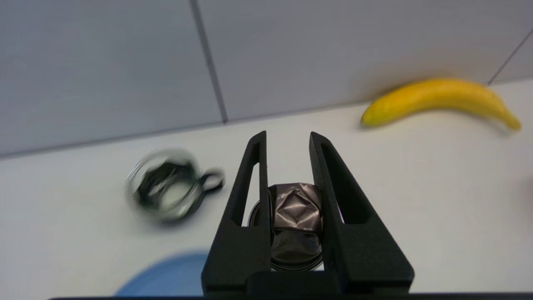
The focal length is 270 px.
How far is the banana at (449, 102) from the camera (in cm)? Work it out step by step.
Physical size ≈ 16.9 cm
Edge pixels: (374, 101), (504, 104)
Size in the image = sqrt((504 - 374)^2 + (104 - 101)^2) = 130 px
Distance = focal length * physical size / size in the image = 270 * 16.9 / 130 = 35.1 cm
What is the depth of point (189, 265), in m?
0.27
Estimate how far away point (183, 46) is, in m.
0.29
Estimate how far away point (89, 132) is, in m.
0.37
